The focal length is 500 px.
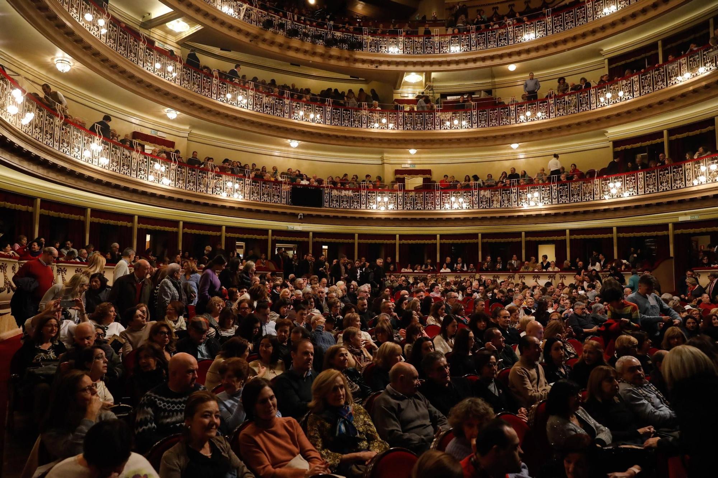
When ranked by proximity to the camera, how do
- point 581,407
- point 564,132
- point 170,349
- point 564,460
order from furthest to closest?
point 564,132, point 170,349, point 581,407, point 564,460

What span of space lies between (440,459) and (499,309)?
512 centimetres

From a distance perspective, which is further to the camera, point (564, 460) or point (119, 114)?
point (119, 114)

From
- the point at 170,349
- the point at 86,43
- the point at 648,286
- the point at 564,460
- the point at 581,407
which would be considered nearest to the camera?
the point at 564,460

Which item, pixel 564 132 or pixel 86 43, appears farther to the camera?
pixel 564 132

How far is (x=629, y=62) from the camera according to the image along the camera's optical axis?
1778 cm

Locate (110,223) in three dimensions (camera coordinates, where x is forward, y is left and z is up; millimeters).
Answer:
(15023, 7436, 472)

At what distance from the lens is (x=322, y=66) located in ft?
67.4

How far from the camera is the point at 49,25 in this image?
1073 centimetres

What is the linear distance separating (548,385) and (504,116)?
1631 cm

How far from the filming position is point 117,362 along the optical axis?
4.38 m

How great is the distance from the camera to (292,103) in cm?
1872

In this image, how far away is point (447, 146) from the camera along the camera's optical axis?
66.0 ft

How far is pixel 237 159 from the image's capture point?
1961cm

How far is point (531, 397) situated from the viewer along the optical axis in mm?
4273

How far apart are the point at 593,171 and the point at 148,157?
48.7 feet

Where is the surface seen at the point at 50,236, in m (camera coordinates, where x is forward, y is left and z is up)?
(13.16, 8.07, 0.07)

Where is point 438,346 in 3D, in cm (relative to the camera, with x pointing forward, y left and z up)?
(575, -91, -123)

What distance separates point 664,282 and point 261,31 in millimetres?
15774

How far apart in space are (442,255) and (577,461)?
17871 mm

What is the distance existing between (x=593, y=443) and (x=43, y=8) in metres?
12.1

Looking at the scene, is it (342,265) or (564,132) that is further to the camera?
(564,132)

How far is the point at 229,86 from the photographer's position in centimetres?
1731
